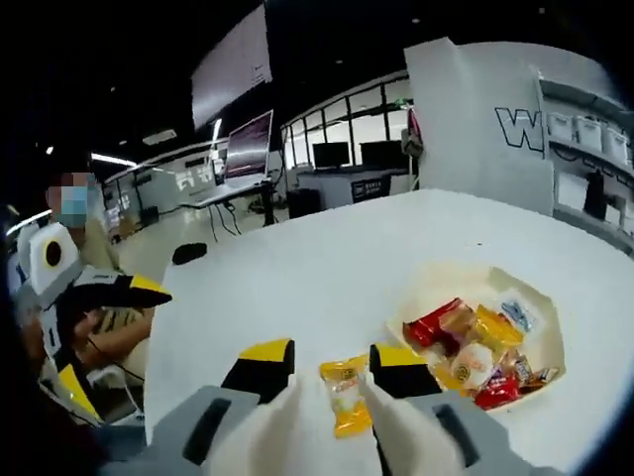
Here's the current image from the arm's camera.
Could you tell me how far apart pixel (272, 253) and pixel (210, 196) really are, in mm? About 318 millimetres
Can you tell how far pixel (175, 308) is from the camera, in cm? About 26.1 centimetres
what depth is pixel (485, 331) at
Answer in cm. About 11.9 centimetres
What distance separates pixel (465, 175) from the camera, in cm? About 200.2 centimetres
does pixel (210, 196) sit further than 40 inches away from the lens No
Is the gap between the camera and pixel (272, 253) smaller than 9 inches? No
